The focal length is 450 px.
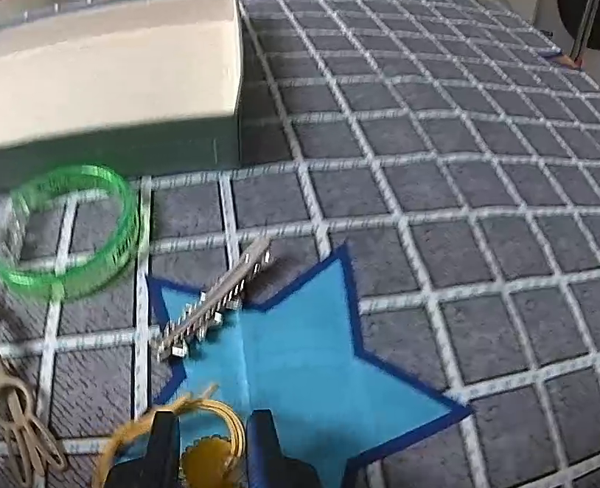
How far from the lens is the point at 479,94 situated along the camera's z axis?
30.3 cm

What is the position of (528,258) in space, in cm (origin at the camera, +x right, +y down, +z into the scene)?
(11.3, 0.3, 20.5)

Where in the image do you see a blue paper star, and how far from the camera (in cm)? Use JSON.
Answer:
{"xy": [295, 355], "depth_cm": 16.3}

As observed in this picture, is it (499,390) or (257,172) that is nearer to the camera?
(499,390)

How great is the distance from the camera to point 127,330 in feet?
0.540

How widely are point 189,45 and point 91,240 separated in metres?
0.199

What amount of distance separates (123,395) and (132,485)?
3.21 inches

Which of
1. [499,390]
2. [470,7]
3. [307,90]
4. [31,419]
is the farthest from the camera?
[470,7]

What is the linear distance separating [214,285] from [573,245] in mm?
189

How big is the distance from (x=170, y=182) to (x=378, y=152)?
0.112m

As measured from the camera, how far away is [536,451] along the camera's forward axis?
144 millimetres

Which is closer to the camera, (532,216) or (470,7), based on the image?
(532,216)

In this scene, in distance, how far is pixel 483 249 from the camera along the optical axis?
20.5cm

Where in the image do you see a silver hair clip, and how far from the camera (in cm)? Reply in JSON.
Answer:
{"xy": [213, 303], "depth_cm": 16.8}

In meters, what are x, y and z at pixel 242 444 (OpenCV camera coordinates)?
(-0.014, 0.053, 0.112)

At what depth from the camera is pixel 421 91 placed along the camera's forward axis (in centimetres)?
29.5

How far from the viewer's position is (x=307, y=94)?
0.279m

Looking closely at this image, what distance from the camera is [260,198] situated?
214mm

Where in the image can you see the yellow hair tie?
(213, 465)

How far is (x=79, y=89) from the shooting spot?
0.275 m
